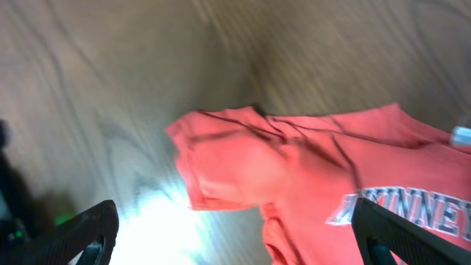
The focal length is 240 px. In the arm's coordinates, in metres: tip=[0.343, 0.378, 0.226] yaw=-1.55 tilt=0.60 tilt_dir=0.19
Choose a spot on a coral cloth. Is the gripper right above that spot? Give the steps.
Coral cloth: at (291, 165)
Going straight down, the gripper lands at: (252, 185)
Gap right in the image: about 0.049 m
Gap up in the image: about 0.025 m
Image right, in the arm's axes = (cos(yaw), sin(yaw)) = (cos(-1.55), sin(-1.55)) = (0.021, -1.000)
Image up, in the arm's axes = (-sin(yaw), cos(yaw)) = (1.000, 0.021)
Move = gap right * image right + gap up * image up = 0.049 * (0.021, -1.000) + 0.025 * (1.000, 0.021) = (0.026, -0.048) m
Goal = tip + move = (0.343, 0.378) + (0.026, -0.048) = (0.369, 0.330) m
Distance to move = sqrt(0.026^2 + (-0.048)^2) = 0.055 m
Lined up (within 0.02 m)? 0.055 >= 0.02, so no
